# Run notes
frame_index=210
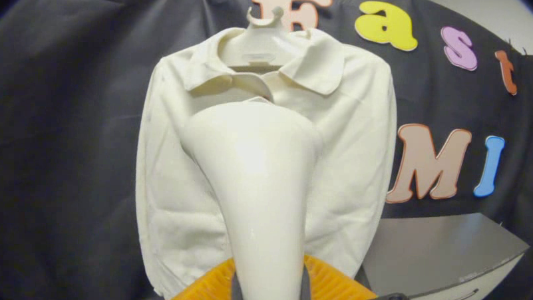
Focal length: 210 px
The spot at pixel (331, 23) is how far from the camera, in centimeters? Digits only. 58.0
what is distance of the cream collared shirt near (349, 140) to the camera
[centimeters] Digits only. 26.1
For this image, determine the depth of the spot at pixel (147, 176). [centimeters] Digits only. 30.4
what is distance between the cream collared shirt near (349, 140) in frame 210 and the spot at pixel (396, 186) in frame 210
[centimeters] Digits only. 49.8
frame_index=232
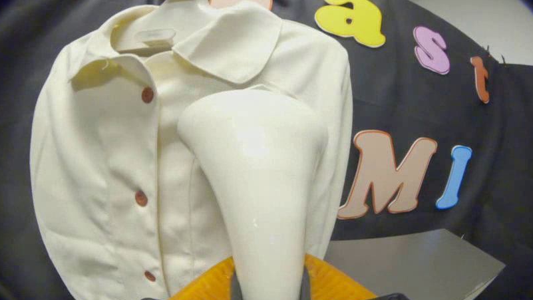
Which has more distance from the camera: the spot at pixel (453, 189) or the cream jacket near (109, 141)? spot at pixel (453, 189)
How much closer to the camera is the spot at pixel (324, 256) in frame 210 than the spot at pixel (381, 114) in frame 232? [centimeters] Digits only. 27.8
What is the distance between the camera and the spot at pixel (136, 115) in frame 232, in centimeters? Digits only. 15.6
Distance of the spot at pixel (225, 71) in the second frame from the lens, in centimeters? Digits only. 16.1
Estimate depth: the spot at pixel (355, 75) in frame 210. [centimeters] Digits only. 26.1
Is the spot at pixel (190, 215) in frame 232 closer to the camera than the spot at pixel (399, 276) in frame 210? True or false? true
